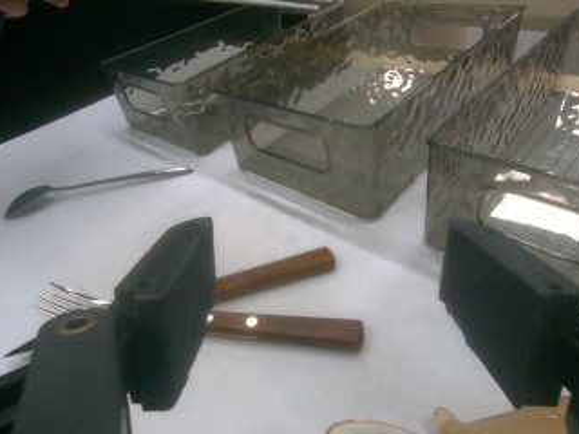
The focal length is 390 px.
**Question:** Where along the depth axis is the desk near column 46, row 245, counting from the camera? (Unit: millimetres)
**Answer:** Looking through the camera, the desk near column 46, row 245 is about 325 mm away.

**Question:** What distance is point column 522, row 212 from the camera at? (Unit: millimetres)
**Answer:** Point column 522, row 212 is at a depth of 257 mm.

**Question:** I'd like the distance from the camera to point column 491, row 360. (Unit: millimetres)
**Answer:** From the look of it, point column 491, row 360 is 76 mm from the camera.

